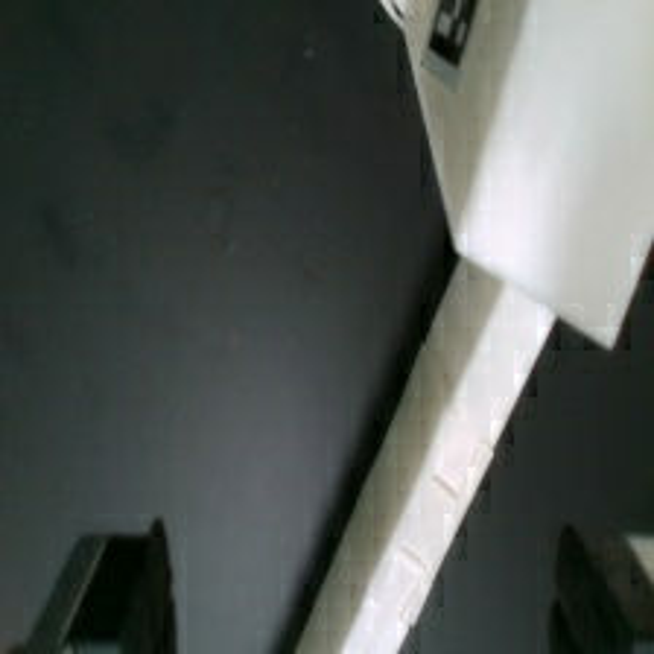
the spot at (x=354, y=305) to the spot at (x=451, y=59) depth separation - 8 cm.
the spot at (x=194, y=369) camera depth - 18 cm.
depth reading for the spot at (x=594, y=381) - 20 cm.
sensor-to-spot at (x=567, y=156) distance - 8 cm.
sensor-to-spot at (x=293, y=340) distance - 18 cm.
